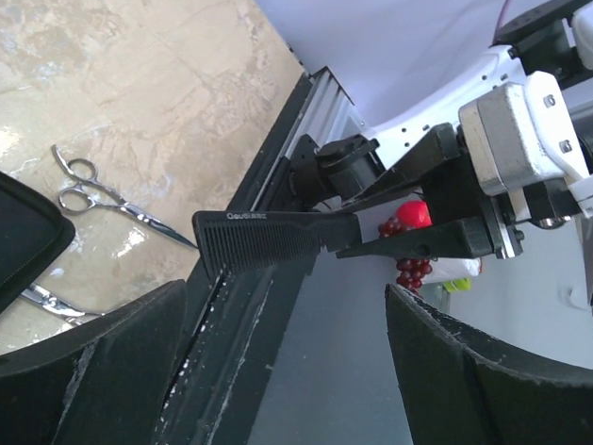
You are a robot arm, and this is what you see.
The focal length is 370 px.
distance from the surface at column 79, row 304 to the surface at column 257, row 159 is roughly 29.6 centimeters
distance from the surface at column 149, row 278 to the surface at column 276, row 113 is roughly 33.4 centimeters
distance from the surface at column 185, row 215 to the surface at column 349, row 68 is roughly 46.7 centimeters
